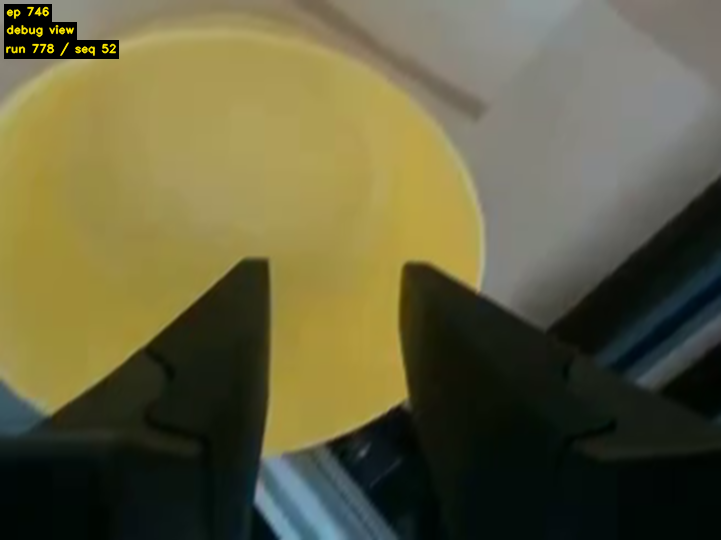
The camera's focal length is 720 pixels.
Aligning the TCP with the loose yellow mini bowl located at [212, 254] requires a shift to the left.
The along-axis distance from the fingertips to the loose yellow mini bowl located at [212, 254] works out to 0.084 m.
